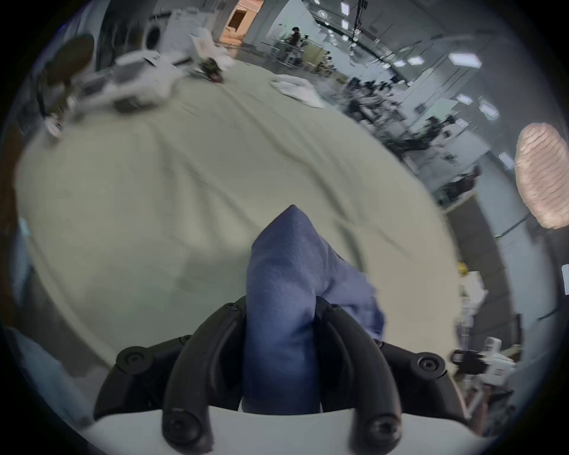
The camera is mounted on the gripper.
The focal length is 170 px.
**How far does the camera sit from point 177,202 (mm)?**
about 175 millimeters

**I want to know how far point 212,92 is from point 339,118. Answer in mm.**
about 594 millimeters

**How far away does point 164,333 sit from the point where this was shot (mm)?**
about 110 millimeters

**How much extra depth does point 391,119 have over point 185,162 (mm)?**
about 2707 millimeters

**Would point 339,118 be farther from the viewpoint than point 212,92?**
yes

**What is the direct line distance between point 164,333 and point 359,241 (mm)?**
about 313 millimeters

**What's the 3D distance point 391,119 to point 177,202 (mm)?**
about 4595 millimeters

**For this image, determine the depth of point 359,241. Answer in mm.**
about 286 millimeters

